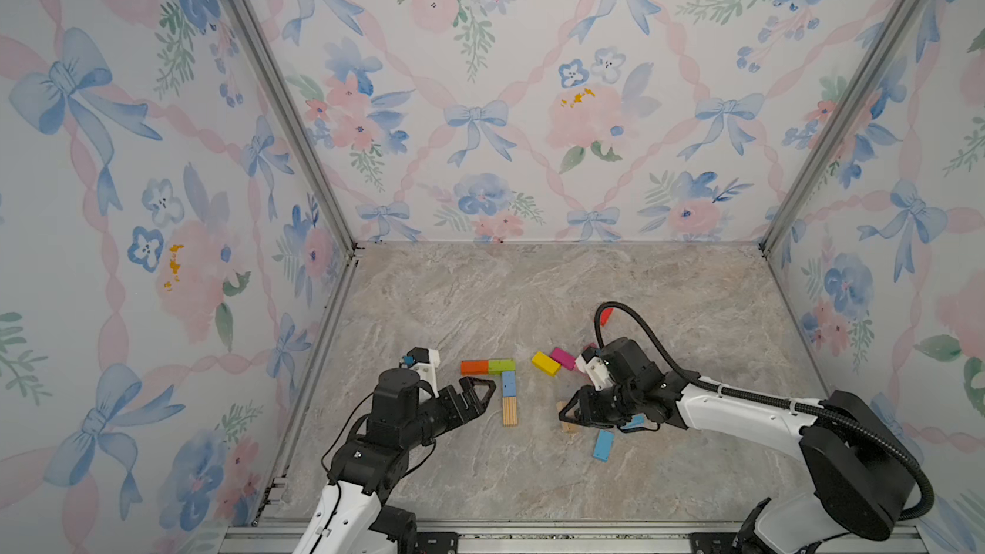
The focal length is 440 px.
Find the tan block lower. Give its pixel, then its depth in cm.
(509, 404), 92.3 cm
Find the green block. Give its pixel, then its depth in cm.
(496, 366), 98.2 cm
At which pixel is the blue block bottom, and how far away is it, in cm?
(606, 440), 88.4 cm
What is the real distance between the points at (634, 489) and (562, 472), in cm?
13.9
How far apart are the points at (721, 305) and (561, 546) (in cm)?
68.3
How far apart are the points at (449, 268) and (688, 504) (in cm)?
78.3
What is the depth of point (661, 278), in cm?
117.1
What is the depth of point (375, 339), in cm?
104.0
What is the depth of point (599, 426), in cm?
78.5
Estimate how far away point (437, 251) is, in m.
1.23
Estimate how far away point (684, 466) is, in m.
0.86
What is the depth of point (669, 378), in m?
0.67
